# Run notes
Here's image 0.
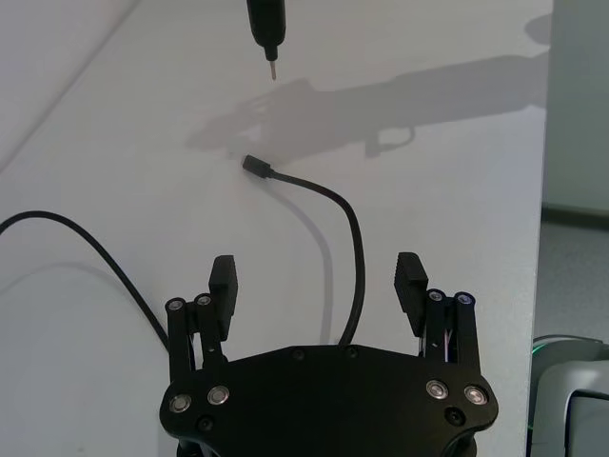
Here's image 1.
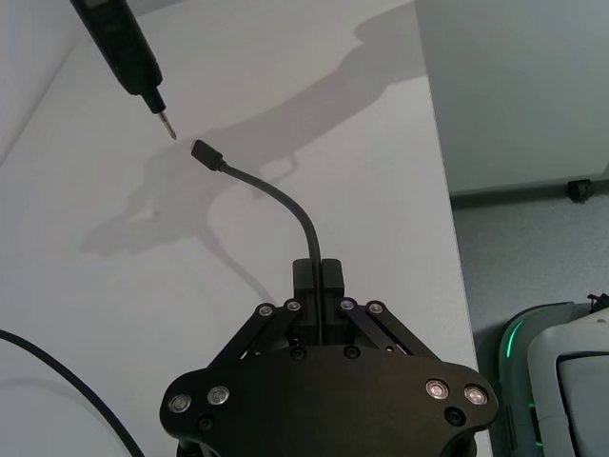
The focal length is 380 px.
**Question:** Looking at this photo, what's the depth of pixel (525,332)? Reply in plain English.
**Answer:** The distance between the camera and pixel (525,332) comes out to 95.7 cm.

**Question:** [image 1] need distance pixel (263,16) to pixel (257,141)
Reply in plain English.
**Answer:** The distance of pixel (263,16) from pixel (257,141) is about 27.4 cm.

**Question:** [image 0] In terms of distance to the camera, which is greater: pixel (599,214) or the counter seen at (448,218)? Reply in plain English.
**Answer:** In terms of distance to the camera, between pixel (599,214) and the counter seen at (448,218) the larger belongs to pixel (599,214).

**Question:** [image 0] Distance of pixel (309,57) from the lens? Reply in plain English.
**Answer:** The range from the camera to pixel (309,57) is 40.5 cm.

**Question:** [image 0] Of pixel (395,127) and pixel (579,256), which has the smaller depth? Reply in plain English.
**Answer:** Looking at pixel (395,127) and pixel (579,256), the camera sits closer to pixel (395,127).

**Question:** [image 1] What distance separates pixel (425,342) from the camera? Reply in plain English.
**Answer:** Relative to the camera, pixel (425,342) sits at a depth of 22.4 cm.

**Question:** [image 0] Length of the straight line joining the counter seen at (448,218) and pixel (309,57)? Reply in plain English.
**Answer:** The distance from the counter seen at (448,218) to pixel (309,57) is 24.6 cm.

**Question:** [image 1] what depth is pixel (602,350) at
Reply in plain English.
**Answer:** The photo places pixel (602,350) at a depth of 71.0 cm.

